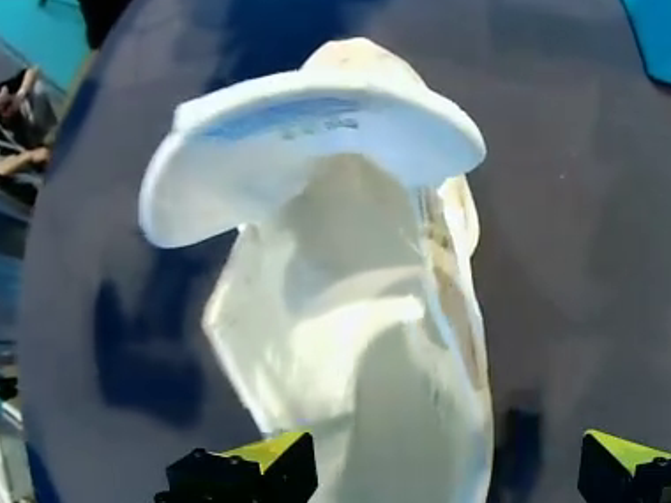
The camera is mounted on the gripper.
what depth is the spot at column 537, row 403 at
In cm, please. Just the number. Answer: 17.8
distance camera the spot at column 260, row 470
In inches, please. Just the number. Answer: 3.1
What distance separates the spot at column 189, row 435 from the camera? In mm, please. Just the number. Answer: 229
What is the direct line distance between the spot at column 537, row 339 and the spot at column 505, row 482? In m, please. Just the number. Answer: 0.091
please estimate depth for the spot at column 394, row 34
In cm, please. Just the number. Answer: 26.5
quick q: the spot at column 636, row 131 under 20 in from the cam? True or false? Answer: true
